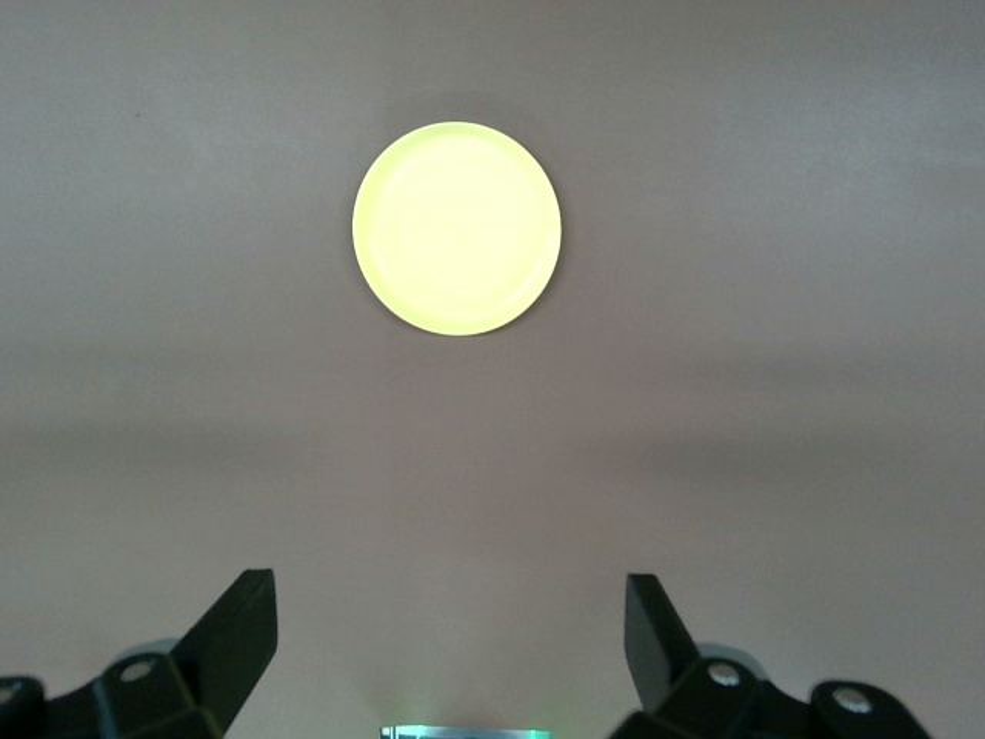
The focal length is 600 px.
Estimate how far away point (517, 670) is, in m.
0.660
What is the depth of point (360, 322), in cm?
56.8
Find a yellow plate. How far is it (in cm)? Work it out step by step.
Position in the image: (457, 230)
Endpoints: (457, 122), (457, 336)
Size in pixels = 336 - 122 = 214 px
Real size ≈ 18.8 cm
Distance = focal length · real size / size in pixels = 600 · 18.8 / 214 = 52.7 cm
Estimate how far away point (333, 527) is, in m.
0.622
